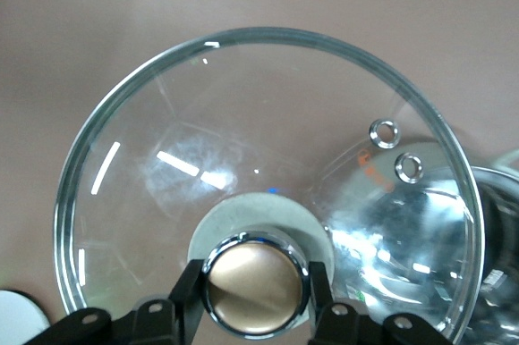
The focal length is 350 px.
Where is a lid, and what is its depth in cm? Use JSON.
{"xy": [166, 164], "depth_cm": 22.2}
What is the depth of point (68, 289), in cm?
19.4
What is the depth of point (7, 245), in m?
0.593
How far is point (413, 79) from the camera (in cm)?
44.4
